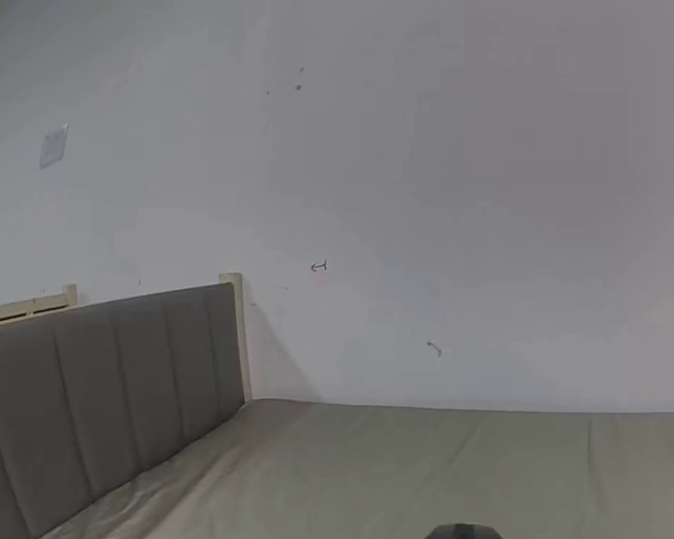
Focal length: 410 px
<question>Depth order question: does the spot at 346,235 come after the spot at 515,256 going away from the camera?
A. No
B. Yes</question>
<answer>B. Yes</answer>
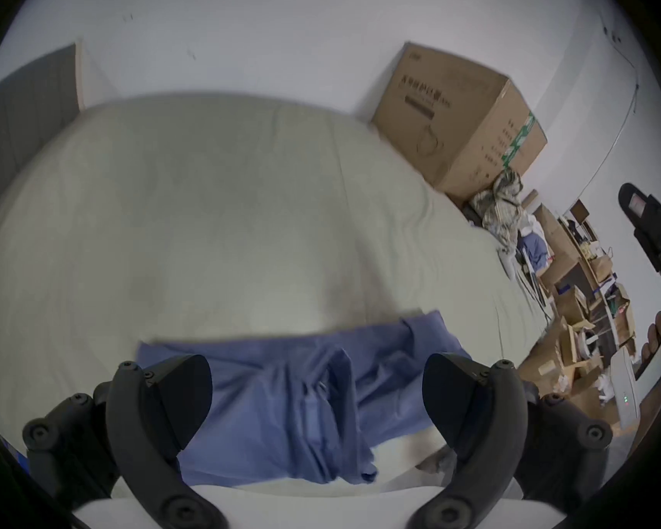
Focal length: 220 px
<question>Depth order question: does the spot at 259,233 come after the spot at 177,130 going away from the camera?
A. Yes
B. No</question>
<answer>B. No</answer>
